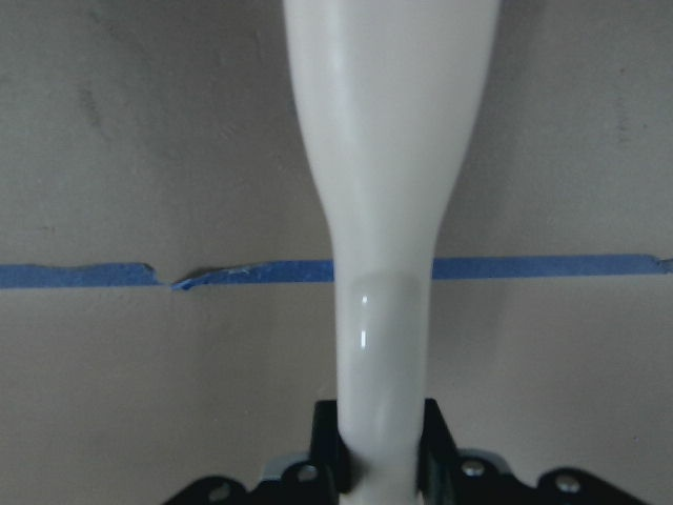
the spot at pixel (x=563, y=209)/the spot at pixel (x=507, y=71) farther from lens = spot at pixel (x=563, y=209)
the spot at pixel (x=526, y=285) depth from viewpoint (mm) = 191
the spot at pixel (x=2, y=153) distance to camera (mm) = 142
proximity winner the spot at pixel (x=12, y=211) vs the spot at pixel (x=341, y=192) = spot at pixel (x=341, y=192)
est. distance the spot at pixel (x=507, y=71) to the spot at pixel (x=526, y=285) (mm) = 85
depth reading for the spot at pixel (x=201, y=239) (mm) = 165
